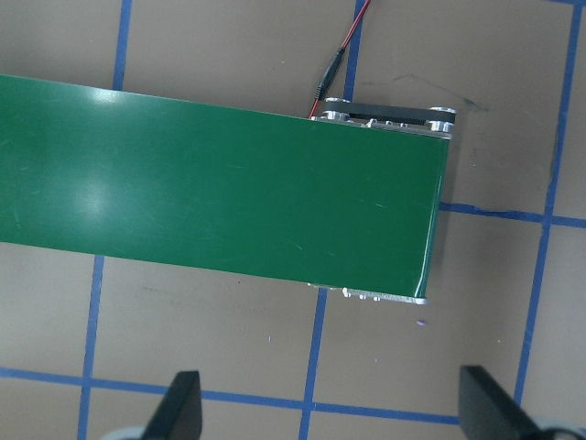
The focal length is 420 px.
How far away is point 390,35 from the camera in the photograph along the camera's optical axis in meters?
0.451

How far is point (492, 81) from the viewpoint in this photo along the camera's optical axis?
1.502 feet

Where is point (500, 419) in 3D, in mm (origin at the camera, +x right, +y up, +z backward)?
(56, -55, -115)

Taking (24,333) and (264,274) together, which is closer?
(264,274)

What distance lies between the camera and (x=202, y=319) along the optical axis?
46.3cm

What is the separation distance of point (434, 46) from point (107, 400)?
1.720 feet

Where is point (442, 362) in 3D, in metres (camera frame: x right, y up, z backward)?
(0.164, -0.161, -0.476)

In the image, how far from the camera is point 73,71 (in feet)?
1.447

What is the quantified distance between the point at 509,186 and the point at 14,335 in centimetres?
56.5

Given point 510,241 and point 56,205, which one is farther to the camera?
point 510,241

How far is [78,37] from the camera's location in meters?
0.439

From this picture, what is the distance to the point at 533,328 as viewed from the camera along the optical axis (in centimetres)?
47.8

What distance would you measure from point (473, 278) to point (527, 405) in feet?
0.536

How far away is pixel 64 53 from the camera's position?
1.442 feet

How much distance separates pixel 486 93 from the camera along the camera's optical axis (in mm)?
459

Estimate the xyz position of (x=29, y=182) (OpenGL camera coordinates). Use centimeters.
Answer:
(-24.0, 3.3, -38.0)

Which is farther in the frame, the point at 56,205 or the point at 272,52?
the point at 272,52

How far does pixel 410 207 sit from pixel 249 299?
19.9 centimetres

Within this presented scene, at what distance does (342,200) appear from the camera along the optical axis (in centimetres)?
39.0

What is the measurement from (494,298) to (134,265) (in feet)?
1.311

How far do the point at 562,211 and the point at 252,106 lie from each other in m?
0.361
